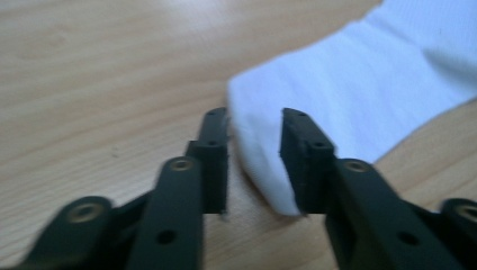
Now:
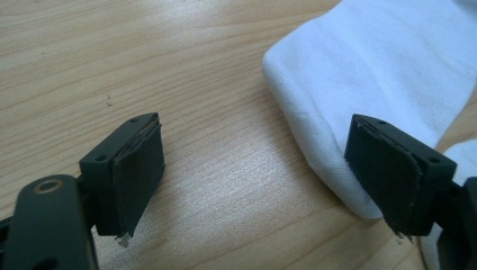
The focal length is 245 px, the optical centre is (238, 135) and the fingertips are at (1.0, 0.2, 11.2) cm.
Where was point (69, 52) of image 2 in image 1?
[80, 100]
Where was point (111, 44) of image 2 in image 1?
[119, 94]
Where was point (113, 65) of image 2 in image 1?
[119, 116]
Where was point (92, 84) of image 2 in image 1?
[101, 135]
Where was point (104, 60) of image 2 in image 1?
[111, 110]
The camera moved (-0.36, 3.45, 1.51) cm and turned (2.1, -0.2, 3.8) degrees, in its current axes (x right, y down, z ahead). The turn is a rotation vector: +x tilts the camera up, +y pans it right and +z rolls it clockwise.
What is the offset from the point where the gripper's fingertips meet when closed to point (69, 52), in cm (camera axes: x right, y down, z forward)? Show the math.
Match in image 1: (80, 100)
Lens distortion: small
With the camera's turn undone = (80, 100) rotated by (-2.1, 0.2, -3.8) degrees = (80, 120)
Disparity in y = 120 - 52 = 68 px
Pixels from centre = 120 - 135 = -15 px
Depth = (focal length * move down - pixels from centre * move ahead) / disparity = (245 * 3.45 - (-15) * 1.51) / 68 = (845.25 - (-22.65)) / 68 = 867.9 / 68 = 12.8 cm
Right of the camera ≈ -9.0 cm
Down from the camera ≈ -4.4 cm
Offset = (right, down, depth) - fingertips = (-9.0, -4.4, 12.8) - (1.0, 0.2, 11.2) = (-10.0, -4.6, 1.6) cm
Between the fingers? no
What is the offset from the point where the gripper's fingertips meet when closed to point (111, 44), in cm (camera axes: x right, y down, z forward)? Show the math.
Match in image 1: (119, 94)
Lens distortion: small
With the camera's turn undone = (119, 94) rotated by (-2.1, 0.2, -3.8) degrees = (118, 111)
Disparity in y = 111 - 44 = 67 px
Pixels from centre = 111 - 135 = -24 px
Depth = (focal length * move down - pixels from centre * move ahead) / disparity = (245 * 3.45 - (-24) * 1.51) / 67 = (845.25 - (-36.24)) / 67 = 881.49 / 67 = 13.2 cm
Right of the camera = (x - centre x) * depth / focal length = (111 - 238) * 13.2 / 245 = -6.8 cm
Down from the camera = (y - centre y) * depth / focal length = (44 - 135) * 13.2 / 245 = -4.9 cm
Offset = (right, down, depth) - fingertips = (-6.8, -4.9, 13.2) - (1.0, 0.2, 11.2) = (-7.8, -5.1, 2.0) cm
Between the fingers? no
